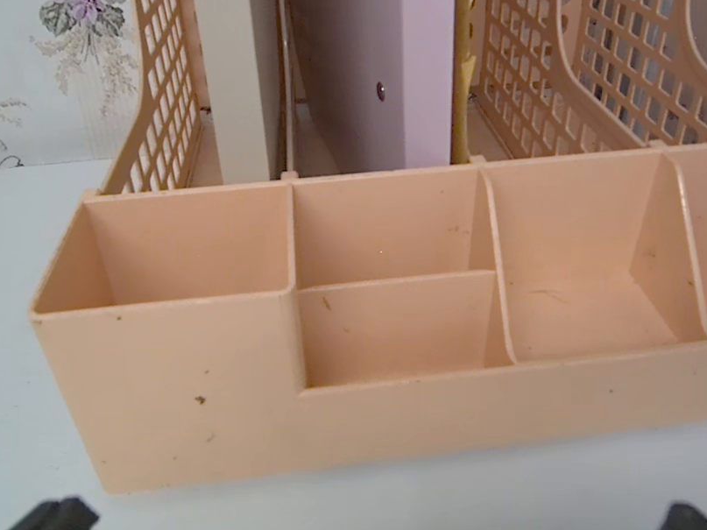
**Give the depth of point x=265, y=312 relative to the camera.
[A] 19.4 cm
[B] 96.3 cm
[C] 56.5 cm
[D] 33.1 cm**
A

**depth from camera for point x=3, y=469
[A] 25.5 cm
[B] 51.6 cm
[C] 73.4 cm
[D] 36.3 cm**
A

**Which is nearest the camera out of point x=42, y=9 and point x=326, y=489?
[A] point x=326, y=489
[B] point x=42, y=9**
A

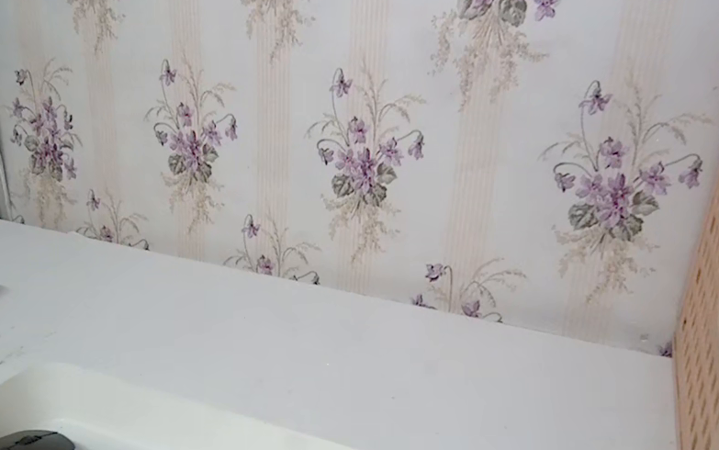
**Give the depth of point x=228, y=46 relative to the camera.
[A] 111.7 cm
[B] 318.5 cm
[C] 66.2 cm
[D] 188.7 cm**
C

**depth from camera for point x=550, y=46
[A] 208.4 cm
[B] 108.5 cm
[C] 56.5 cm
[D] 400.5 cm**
C

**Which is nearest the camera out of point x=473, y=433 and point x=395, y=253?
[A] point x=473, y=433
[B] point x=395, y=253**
A

